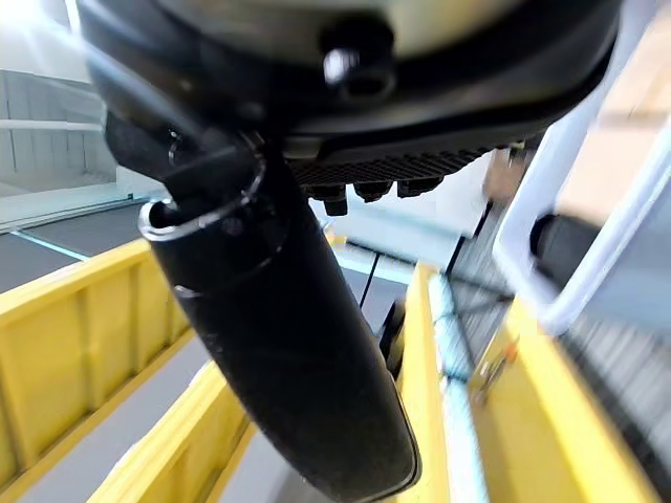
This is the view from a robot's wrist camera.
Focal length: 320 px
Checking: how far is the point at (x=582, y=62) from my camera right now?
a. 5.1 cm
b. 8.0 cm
a

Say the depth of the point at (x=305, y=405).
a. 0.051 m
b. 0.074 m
b

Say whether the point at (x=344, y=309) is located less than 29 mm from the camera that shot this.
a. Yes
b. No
b

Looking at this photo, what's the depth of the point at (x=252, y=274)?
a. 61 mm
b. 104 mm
a

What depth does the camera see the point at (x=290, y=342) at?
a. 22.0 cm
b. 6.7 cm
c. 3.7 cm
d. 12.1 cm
b

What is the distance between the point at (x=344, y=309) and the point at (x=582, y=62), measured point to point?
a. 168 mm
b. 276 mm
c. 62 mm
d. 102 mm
c

